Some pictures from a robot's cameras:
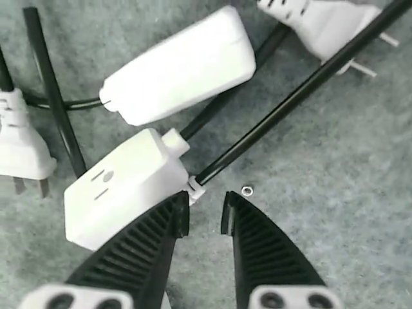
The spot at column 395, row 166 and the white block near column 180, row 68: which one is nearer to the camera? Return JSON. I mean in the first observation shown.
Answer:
{"result": "white block near column 180, row 68"}
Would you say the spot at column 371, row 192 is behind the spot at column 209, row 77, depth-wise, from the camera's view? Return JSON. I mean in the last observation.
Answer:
{"result": true}
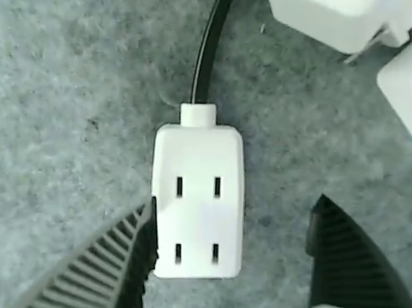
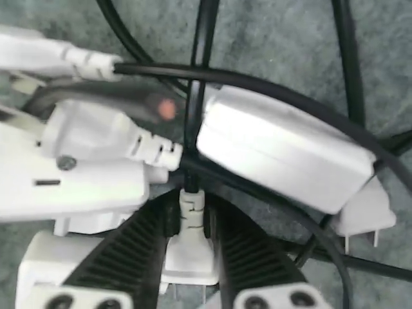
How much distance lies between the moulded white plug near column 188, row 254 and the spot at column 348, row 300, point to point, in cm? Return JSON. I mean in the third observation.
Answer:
{"result_cm": 9.5}
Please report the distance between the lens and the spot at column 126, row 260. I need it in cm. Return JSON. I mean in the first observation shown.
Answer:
{"result_cm": 8.8}
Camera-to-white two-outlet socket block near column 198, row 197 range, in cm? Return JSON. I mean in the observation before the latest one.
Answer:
{"result_cm": 12.0}
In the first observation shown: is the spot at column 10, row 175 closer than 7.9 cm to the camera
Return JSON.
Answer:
{"result": false}
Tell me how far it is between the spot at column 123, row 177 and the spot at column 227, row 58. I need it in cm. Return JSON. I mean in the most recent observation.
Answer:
{"result_cm": 6.6}
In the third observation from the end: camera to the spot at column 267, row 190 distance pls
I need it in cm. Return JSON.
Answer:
{"result_cm": 15.0}
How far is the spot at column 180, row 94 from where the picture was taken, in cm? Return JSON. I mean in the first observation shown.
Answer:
{"result_cm": 10.5}
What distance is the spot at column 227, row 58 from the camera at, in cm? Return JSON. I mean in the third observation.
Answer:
{"result_cm": 12.5}
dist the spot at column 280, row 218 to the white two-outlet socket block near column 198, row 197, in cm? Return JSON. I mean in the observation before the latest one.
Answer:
{"result_cm": 2.9}
